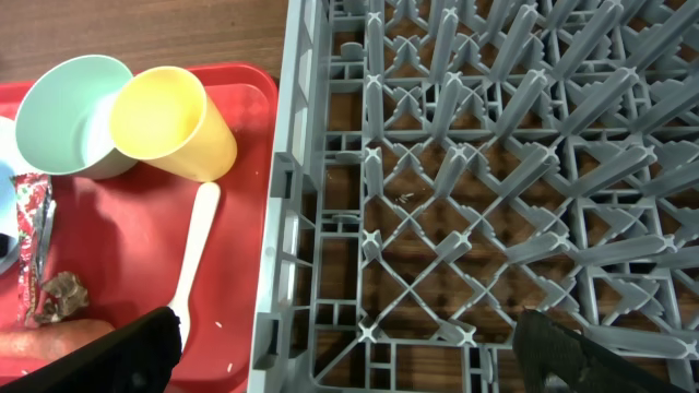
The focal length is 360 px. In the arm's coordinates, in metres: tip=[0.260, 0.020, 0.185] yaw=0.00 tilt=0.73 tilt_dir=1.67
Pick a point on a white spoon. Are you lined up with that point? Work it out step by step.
White spoon: pixel (210, 191)
Spot straight below the gripper: (368, 311)
Offset right in the image ≈ -0.141 m
Offset up in the image ≈ 0.101 m
Image right, in the arm's axes = (cos(yaw), sin(yaw)) = (cos(0.00), sin(0.00)) = (1.000, 0.000)
Image up, in the arm's axes = (-sin(yaw), cos(yaw)) = (0.000, 1.000)
Move = offset right × image right + offset up × image up = -0.141 × (1.000, 0.000) + 0.101 × (0.000, 1.000) = (-0.141, 0.101) m
Goal = tip + move = (0.260, 0.020) + (-0.141, 0.101) = (0.119, 0.121) m
Distance to move = √((-0.141)² + 0.101²) = 0.173 m
Lined up (within 0.02 m)? 0.173 ≥ 0.02, so no
